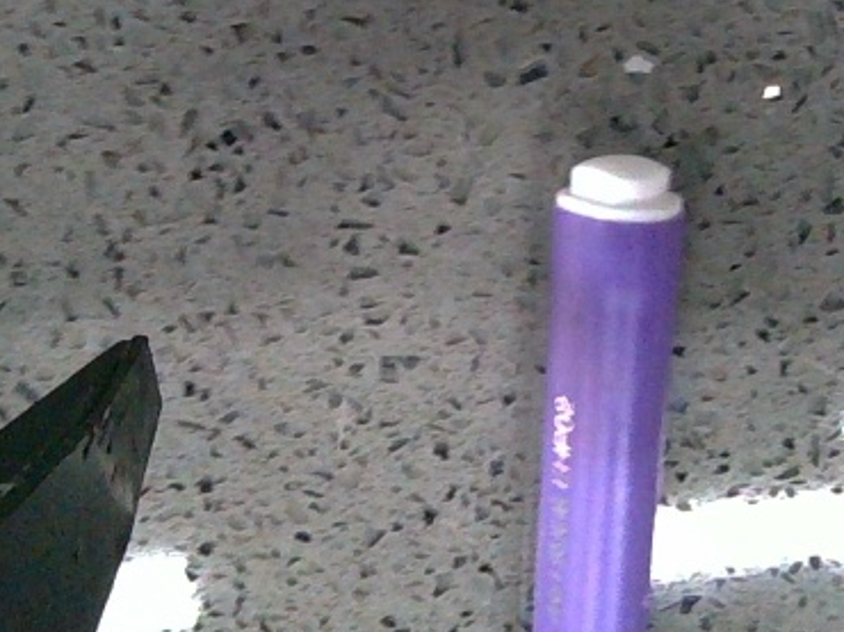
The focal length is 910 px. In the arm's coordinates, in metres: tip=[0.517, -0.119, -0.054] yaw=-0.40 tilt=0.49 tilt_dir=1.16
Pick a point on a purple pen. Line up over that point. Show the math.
Purple pen: pixel (619, 213)
Spot straight below the gripper: (494, 337)
Error right in the picture ≈ 0.014 m
Error up in the picture ≈ 0.018 m
Picture right, in the arm's axes = (cos(yaw), sin(yaw)) = (cos(-0.40), sin(-0.40)) = (0.921, -0.389)
Picture up, in the arm's axes = (-sin(yaw), cos(yaw)) = (0.389, 0.921)
Move = error right × picture right + error up × picture up = 0.014 × (0.921, -0.389) + 0.018 × (0.389, 0.921) = (0.020, 0.011) m
Target = tip + move = (0.517, -0.119) + (0.020, 0.011) = (0.537, -0.108) m
Distance to move = √(0.020² + 0.011²) = 0.023 m
Lined up already (within 0.02 m)? 0.023 ≥ 0.02, so no
